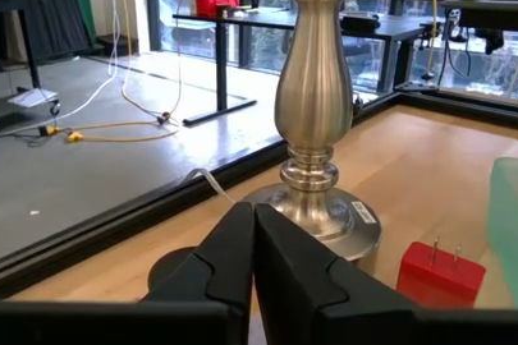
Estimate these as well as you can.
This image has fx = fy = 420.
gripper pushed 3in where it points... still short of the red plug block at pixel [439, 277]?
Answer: Yes
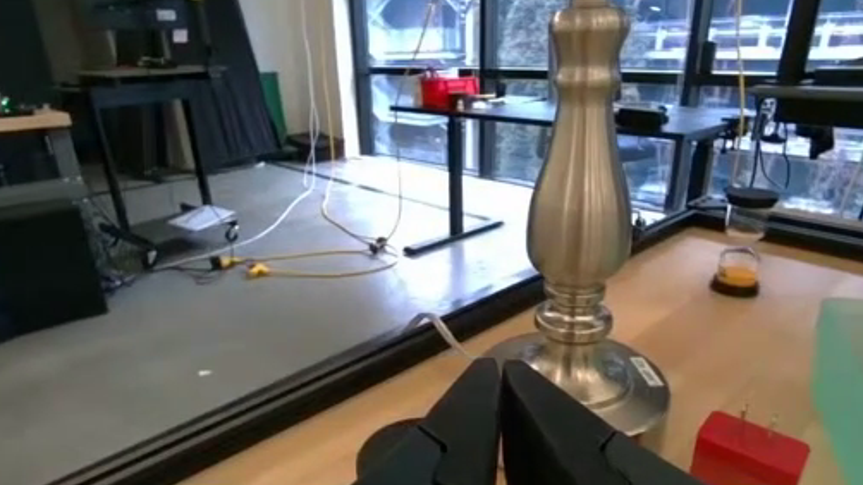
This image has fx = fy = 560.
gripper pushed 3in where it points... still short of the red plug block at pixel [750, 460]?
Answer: Yes
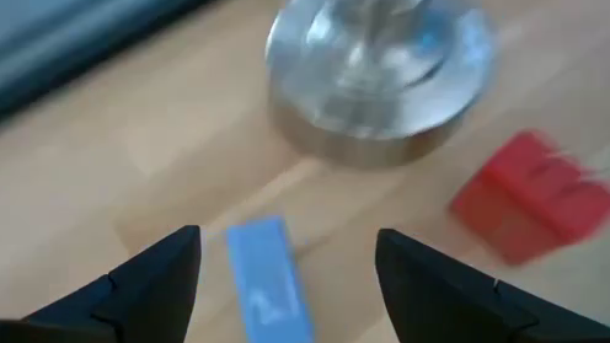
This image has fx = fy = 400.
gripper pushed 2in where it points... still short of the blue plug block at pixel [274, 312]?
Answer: No
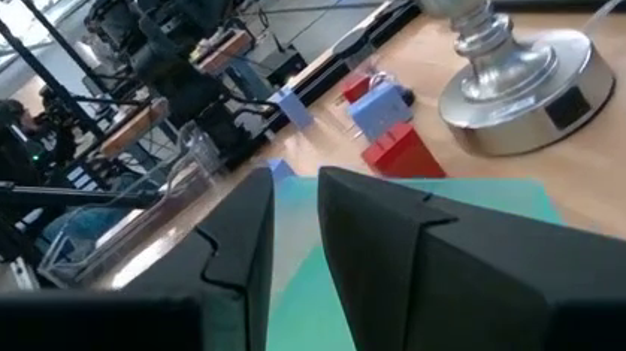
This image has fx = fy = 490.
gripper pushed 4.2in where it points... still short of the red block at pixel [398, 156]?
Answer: Yes
